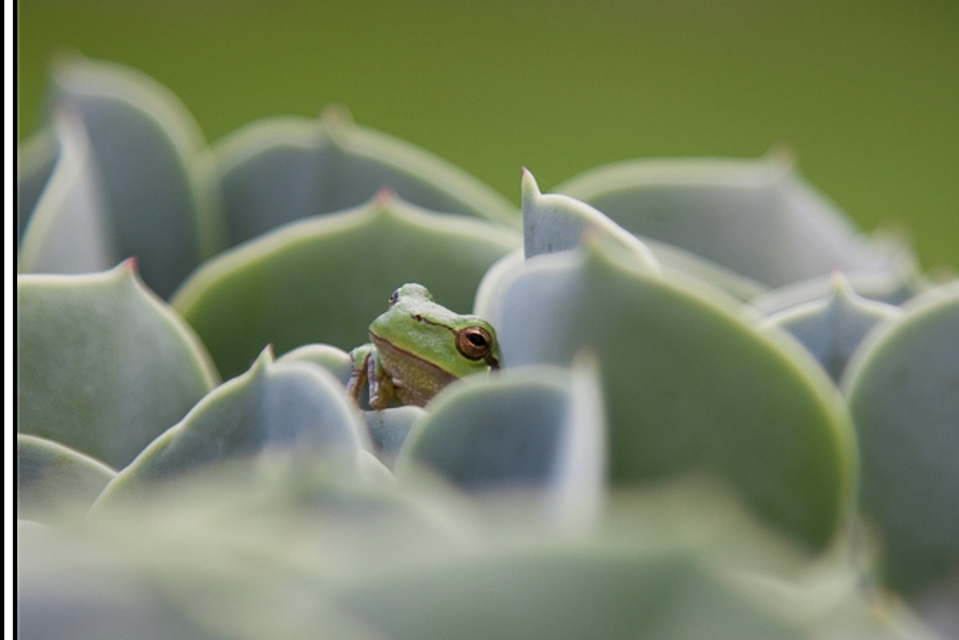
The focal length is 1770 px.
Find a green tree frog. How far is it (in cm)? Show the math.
Location: (420, 350)
Endpoints: (349, 378), (491, 325)
Size in the image = sqrt((491 - 349)^2 + (378 - 325)^2) = 152 px
Physical size: about 1.9 cm
Distance = focal length * physical size / size in the image = 1770 * 1.9 / 152 = 22.1 cm
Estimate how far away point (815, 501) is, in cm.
16.4
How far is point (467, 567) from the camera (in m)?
0.131
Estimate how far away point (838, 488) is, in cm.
16.3
